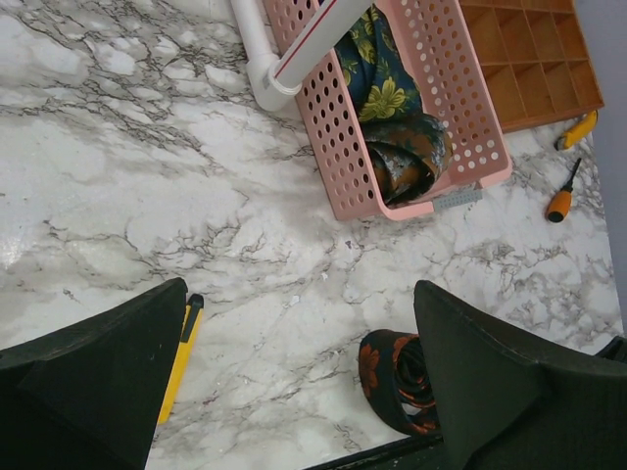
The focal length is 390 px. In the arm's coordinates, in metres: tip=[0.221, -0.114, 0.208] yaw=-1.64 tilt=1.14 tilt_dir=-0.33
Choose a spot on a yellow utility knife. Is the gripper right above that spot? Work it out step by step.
Yellow utility knife: pixel (194, 304)
Going straight down, the gripper lands at: (189, 303)
Offset right in the image ≈ 0.001 m
Offset up in the image ≈ -0.001 m
Image right, in the arm's axes = (cos(yaw), sin(yaw)) = (cos(-1.64), sin(-1.64)) = (-0.069, -0.998)
Image up, in the arm's axes = (-sin(yaw), cos(yaw)) = (0.998, -0.069)
Move = offset right × image right + offset up × image up = 0.001 × (-0.069, -0.998) + (-0.001) × (0.998, -0.069) = (-0.001, -0.001) m
Goal = tip + move = (0.221, -0.114) + (-0.001, -0.001) = (0.220, -0.115) m
Length of the move = √((-0.001)² + (-0.001)²) = 0.001 m
Lined up (within 0.02 m)? 0.001 < 0.02, so yes
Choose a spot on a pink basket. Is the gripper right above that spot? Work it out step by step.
Pink basket: pixel (429, 29)
Going straight down, the gripper lands at: (189, 303)
Offset right in the image ≈ 0.251 m
Offset up in the image ≈ 0.331 m
Image right, in the arm's axes = (cos(yaw), sin(yaw)) = (cos(-1.64), sin(-1.64)) = (-0.069, -0.998)
Image up, in the arm's axes = (-sin(yaw), cos(yaw)) = (0.998, -0.069)
Move = offset right × image right + offset up × image up = 0.251 × (-0.069, -0.998) + 0.331 × (0.998, -0.069) = (0.313, -0.273) m
Goal = tip + move = (0.221, -0.114) + (0.313, -0.273) = (0.534, -0.387) m
Length of the move = √(0.313² + (-0.273)²) = 0.415 m
Lined up (within 0.02 m)? 0.415 ≥ 0.02, so no
